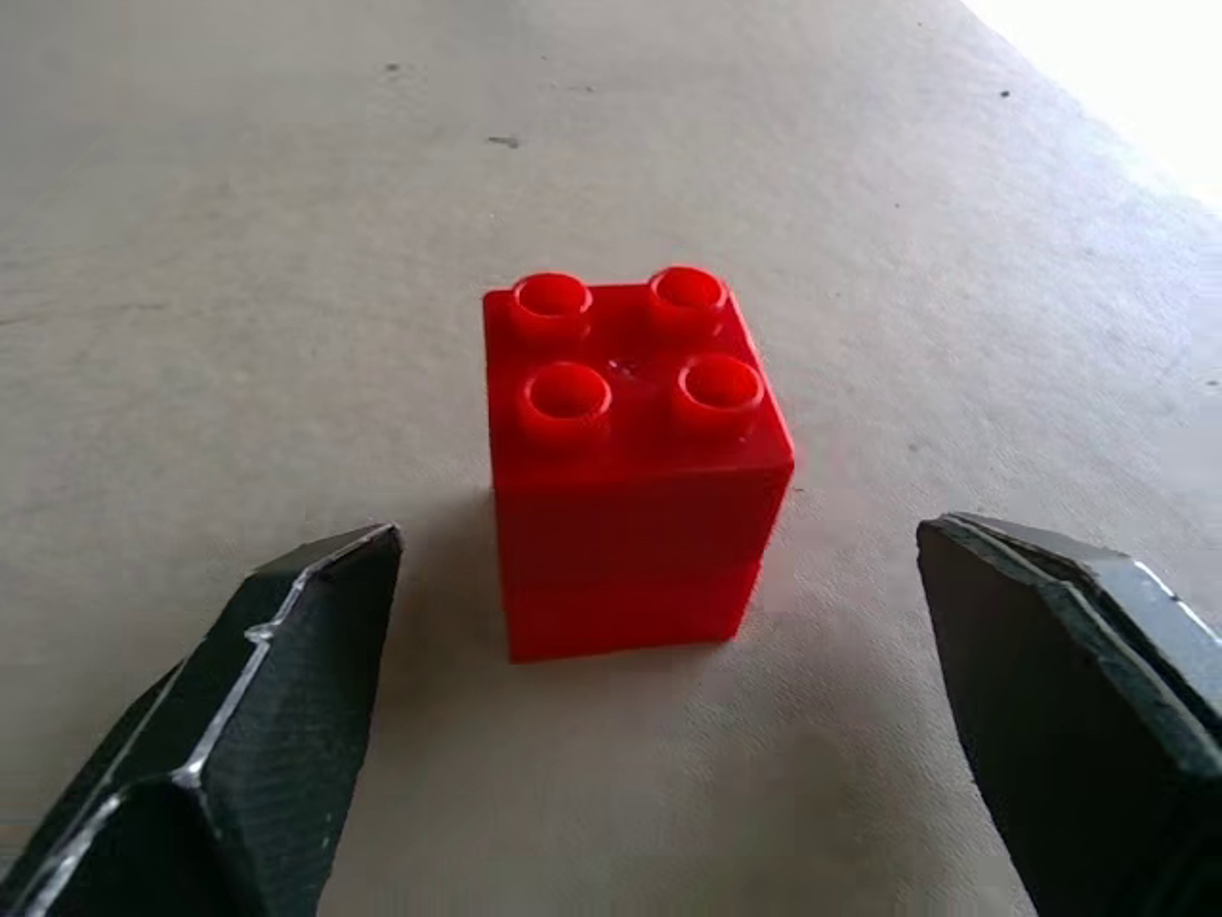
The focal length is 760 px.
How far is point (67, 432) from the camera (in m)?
0.123
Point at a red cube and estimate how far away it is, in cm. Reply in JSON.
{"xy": [631, 457], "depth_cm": 7.8}
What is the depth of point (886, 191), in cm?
18.4
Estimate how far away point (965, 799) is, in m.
0.091
